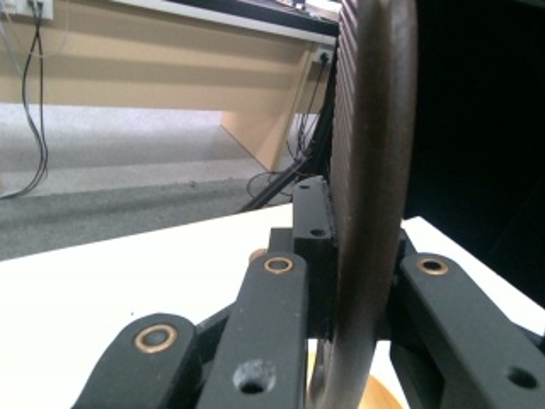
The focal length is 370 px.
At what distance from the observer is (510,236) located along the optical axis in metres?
1.035

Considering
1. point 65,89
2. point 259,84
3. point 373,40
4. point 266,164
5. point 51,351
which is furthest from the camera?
point 266,164

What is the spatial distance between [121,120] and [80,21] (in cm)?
88.4

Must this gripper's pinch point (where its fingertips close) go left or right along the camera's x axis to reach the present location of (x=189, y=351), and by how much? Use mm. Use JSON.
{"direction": "left", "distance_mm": 29}

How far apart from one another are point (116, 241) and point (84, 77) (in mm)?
1102

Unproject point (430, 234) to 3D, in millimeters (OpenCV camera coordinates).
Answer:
(208, 39, 474)

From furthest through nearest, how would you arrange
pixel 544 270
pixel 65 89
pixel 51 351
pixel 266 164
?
pixel 266 164 → pixel 65 89 → pixel 544 270 → pixel 51 351

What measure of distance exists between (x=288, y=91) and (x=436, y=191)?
0.864m

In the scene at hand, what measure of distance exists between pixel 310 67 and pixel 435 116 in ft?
2.339

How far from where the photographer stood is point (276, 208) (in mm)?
472

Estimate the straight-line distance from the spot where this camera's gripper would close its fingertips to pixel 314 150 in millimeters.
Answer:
1362

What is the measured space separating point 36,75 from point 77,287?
1.129 meters

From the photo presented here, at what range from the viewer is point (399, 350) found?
3.02 inches

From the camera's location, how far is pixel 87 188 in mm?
1485

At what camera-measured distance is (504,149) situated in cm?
100.7

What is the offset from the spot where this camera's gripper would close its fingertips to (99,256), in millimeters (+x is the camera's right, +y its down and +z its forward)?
(-169, 44, 226)

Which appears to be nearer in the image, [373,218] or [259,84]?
[373,218]

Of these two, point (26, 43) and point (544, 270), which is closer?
point (544, 270)

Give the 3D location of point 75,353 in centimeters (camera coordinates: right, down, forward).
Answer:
(-12.5, 9.5, 24.2)

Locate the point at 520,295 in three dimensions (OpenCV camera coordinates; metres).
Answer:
(0.290, 0.107, 0.413)

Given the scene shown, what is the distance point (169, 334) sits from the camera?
62 mm

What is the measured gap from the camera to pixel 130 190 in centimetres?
153.9

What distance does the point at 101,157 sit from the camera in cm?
167.9

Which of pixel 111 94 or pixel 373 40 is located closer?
pixel 373 40

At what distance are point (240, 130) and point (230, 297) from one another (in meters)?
1.806

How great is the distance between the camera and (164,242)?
14.66 inches

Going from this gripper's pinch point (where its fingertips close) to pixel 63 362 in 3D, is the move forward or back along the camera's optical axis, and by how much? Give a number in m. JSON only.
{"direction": "forward", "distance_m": 0.126}
